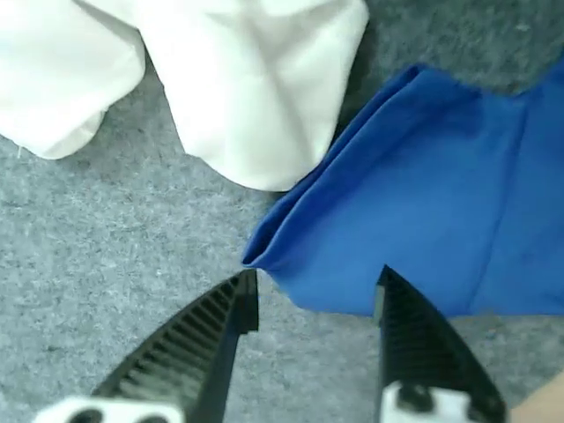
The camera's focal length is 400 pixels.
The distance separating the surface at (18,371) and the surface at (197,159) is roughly 16.5 centimeters.
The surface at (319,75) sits 13.4 centimeters from the camera.
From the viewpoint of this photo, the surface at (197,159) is 17.1 centimeters away.
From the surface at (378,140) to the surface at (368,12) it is 4.6 centimeters.
